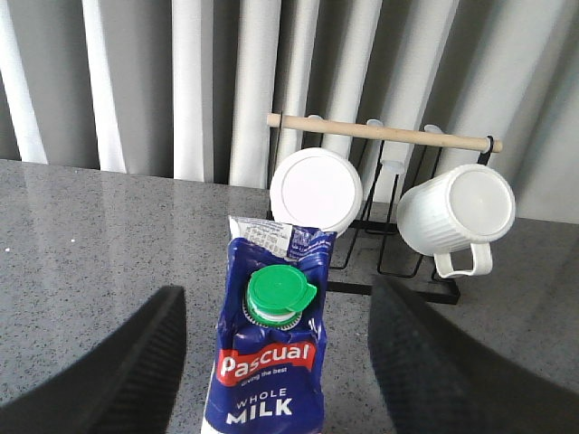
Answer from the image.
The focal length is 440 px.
1. How much distance separates the camera from pixel <176, 292>? Answer in inches. No need to be exact. Write numbers in words.
Four inches.
2. How far off is pixel <65, 189> from whoever took this picture? Answer in inches. No need to be exact. Write numbers in words.
Twenty-four inches.
3. Can you see the milk? Write 1 for yes and 0 for no.
1
